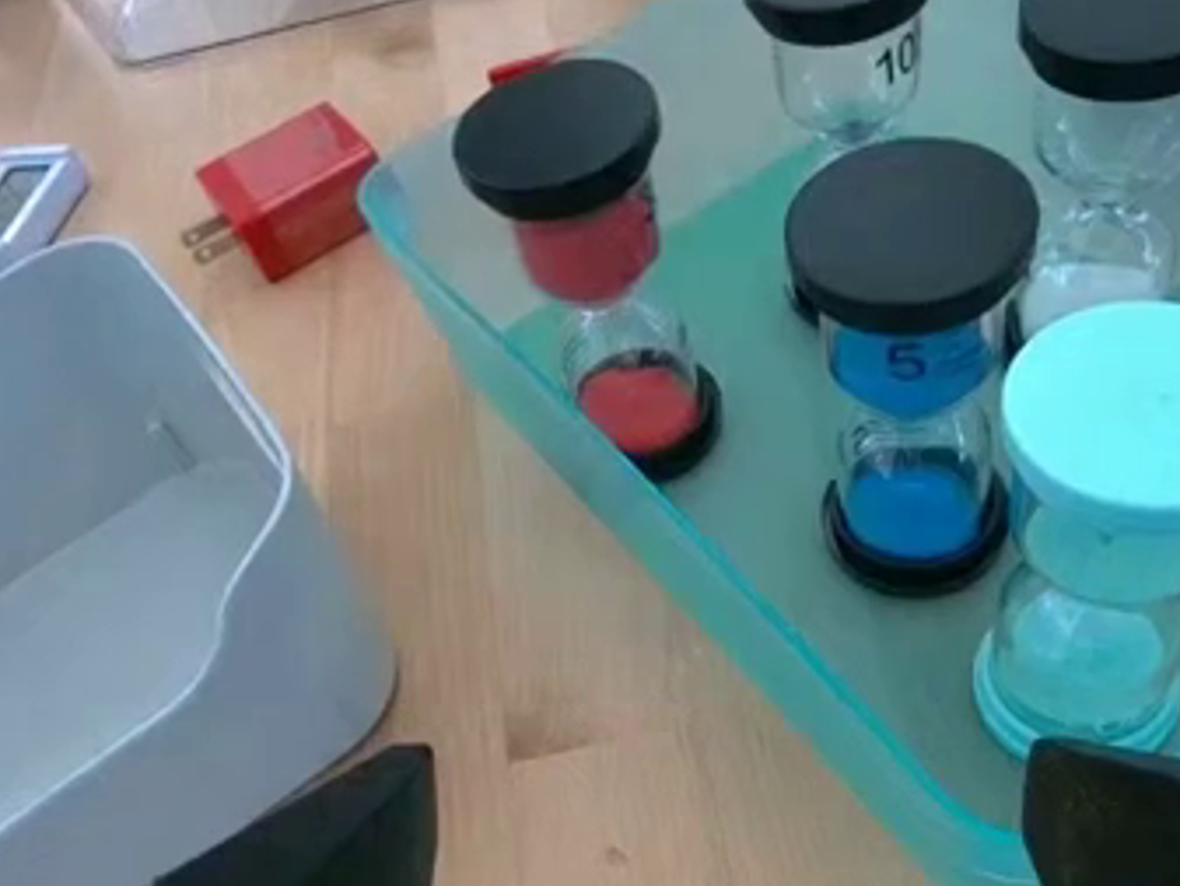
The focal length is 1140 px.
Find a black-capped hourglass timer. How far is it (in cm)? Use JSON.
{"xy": [554, 138], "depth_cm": 24.3}
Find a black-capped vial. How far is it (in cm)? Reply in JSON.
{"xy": [912, 218], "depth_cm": 21.0}
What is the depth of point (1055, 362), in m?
0.186
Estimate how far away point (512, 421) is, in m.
0.337
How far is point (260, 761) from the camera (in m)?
0.264
